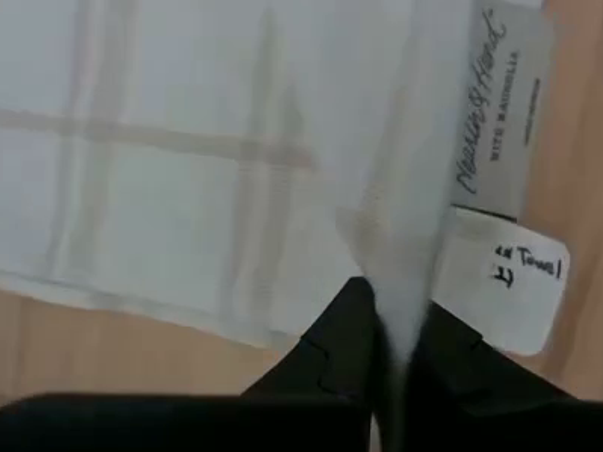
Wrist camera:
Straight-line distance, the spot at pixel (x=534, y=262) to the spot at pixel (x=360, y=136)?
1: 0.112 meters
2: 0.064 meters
2

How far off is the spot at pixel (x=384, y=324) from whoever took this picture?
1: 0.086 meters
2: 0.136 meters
1

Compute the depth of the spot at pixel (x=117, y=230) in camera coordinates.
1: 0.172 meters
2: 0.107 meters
1

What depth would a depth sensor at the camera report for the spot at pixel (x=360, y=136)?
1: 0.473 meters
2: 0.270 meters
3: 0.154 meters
3

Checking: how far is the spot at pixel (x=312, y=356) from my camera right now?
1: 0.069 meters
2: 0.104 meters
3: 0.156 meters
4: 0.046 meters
1

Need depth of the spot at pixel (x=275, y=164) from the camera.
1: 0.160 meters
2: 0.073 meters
1

